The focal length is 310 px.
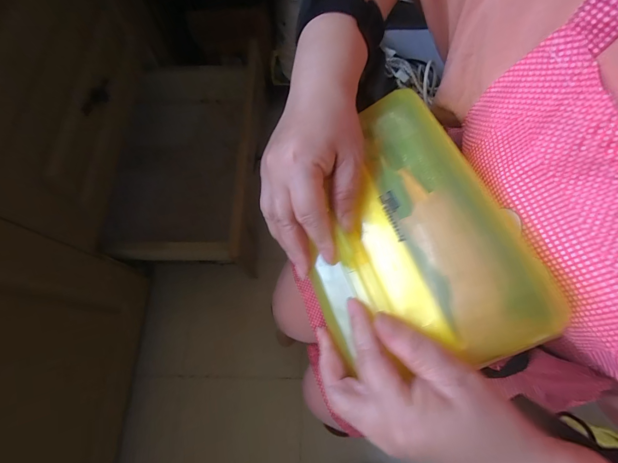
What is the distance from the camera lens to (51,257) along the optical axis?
48.4 centimetres

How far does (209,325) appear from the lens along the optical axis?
0.820 meters

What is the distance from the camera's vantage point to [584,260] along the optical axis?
6.89 inches

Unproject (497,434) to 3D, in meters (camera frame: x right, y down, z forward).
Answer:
(0.100, 0.107, 0.164)

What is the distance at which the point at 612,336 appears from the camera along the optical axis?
17.4cm

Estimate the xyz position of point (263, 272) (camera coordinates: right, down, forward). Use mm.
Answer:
(-123, 110, 833)

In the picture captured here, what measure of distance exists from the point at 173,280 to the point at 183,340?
15.9cm

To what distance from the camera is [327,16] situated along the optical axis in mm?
237

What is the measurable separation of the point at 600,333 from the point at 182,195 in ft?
2.609

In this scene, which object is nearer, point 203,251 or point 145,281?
point 203,251

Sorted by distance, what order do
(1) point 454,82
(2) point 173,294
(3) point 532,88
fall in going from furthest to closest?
(2) point 173,294 > (1) point 454,82 > (3) point 532,88

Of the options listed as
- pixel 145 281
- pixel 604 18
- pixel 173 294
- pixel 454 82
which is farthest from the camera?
pixel 173 294

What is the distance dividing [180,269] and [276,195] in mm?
710

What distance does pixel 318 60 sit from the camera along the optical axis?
229 millimetres

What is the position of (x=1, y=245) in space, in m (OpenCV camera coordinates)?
(-0.409, 0.018, 0.414)

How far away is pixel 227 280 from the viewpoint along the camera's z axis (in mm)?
845

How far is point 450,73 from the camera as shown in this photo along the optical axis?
27.5 centimetres

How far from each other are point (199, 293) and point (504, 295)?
0.786 meters

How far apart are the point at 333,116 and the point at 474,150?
0.117 meters

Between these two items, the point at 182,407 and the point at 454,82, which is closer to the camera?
the point at 454,82

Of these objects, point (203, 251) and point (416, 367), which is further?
point (203, 251)

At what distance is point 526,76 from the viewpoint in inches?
7.76
